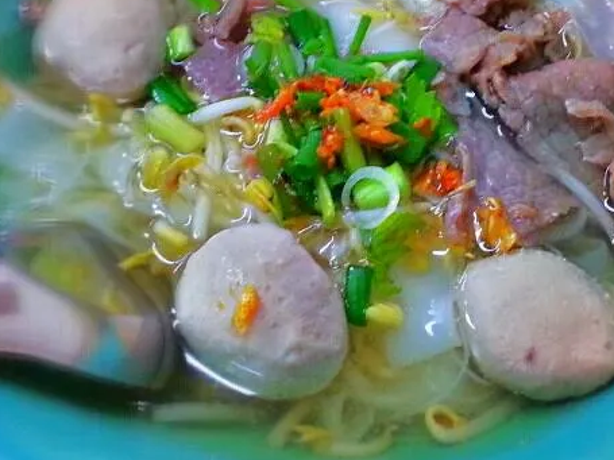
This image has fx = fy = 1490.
Compute the depth of the sliced meat piece at pixel (595, 132) in camera coordinates. (in centimeters) Return JSON. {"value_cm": 26.7}
Measure how far the noodle soup at pixel (359, 154) and the sliced meat piece at pixel (595, 132) are from each other. (in centimeters) Return JSON. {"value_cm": 4.4}
What's the 3D distance point (490, 184) to the green onion garnish at pixel (390, 57) (centimeters)? Return JSON. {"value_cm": 3.0}
